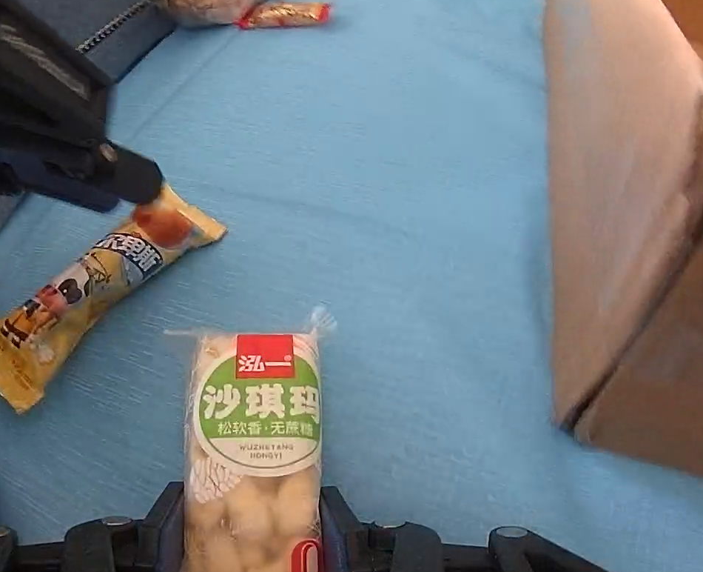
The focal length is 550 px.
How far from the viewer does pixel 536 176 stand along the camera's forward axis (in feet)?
0.893

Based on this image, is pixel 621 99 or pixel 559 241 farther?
pixel 559 241

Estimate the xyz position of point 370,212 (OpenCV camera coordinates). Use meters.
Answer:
(0.009, -0.033, 0.250)

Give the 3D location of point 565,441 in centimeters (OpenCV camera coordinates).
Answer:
(7.8, 5.2, 18.1)

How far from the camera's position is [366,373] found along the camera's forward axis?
19.8 cm

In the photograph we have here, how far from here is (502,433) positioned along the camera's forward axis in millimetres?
184

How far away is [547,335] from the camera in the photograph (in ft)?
0.694

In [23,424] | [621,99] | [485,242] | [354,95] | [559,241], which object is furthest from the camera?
[354,95]

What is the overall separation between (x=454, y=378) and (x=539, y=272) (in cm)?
6.9

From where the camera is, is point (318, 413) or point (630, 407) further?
point (630, 407)

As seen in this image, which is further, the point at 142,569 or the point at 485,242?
the point at 485,242

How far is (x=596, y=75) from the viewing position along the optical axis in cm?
17.6

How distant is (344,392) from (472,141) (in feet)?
0.537

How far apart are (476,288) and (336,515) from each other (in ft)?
0.444

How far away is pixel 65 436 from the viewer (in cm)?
17.5

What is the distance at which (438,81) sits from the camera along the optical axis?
0.326 meters

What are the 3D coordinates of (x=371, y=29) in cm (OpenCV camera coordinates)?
(2.0, -18.6, 37.1)

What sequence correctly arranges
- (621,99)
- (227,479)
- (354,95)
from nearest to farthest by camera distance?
(227,479)
(621,99)
(354,95)

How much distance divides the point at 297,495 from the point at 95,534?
0.049 m

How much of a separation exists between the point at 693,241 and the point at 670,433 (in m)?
0.080

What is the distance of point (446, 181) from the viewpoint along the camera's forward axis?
0.871 ft

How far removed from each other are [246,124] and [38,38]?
0.665ft

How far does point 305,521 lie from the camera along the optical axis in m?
0.115
